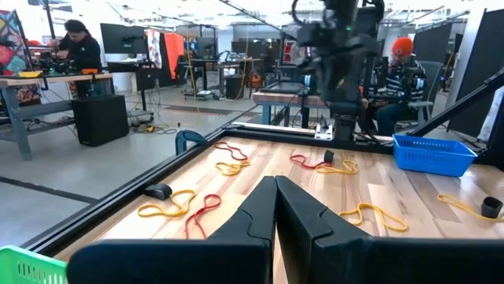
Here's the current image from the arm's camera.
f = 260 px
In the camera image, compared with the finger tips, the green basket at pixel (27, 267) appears lower.
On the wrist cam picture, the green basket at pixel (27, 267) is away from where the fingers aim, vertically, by 14.3 centimetres down.
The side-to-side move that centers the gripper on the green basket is 23.3 centimetres left.
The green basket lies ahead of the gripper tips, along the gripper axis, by 9.5 centimetres.
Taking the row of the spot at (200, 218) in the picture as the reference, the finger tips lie above it.
